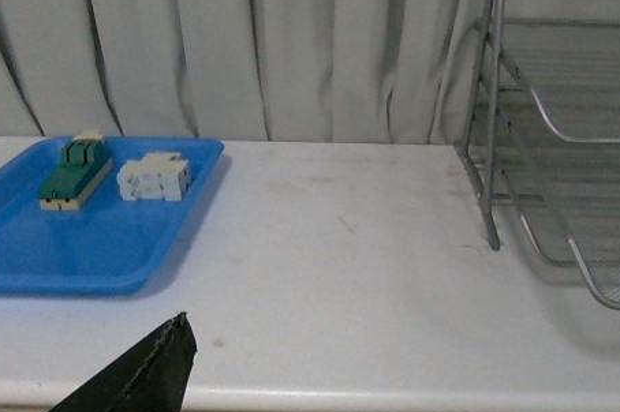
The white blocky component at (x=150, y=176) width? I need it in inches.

3.3 in.

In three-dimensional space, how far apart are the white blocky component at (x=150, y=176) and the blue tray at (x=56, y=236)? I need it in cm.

12.1 cm.

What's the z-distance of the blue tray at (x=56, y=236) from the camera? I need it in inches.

23.4 in.

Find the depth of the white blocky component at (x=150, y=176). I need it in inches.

25.4 in.

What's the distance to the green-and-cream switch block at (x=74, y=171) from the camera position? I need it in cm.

65.8 cm.

